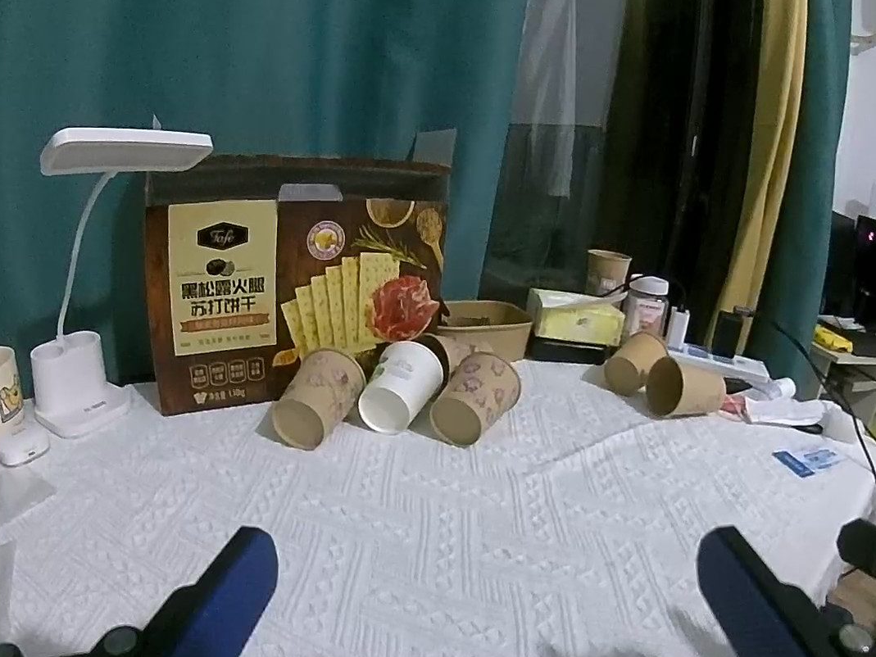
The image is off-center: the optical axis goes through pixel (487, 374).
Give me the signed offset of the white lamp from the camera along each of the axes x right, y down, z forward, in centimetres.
(-42.1, -0.5, 38.4)

